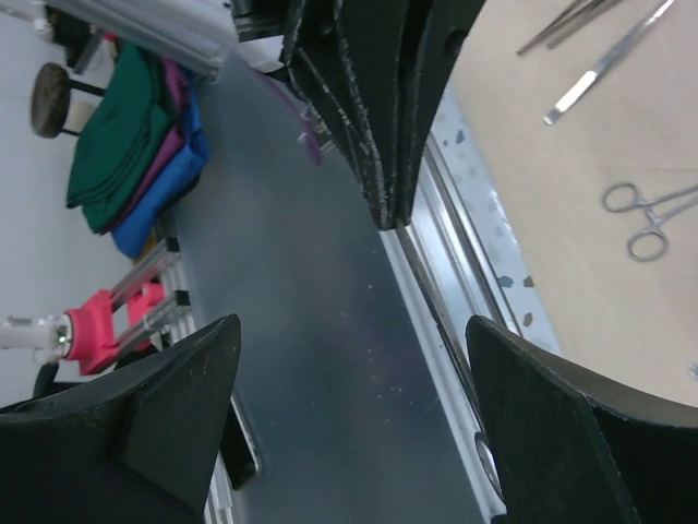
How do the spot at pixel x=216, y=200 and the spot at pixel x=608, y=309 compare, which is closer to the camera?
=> spot at pixel x=608, y=309
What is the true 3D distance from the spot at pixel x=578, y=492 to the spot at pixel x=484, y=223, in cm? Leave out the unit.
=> 39.5
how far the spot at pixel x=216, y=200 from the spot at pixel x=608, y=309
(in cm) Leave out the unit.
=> 61.8
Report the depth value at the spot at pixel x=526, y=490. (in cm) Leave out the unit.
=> 9.6
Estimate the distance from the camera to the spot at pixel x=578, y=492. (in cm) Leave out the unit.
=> 7.4
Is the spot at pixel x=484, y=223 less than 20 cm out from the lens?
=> nope
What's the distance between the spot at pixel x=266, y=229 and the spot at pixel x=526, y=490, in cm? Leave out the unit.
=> 59.9
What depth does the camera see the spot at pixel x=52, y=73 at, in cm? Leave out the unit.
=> 183.8
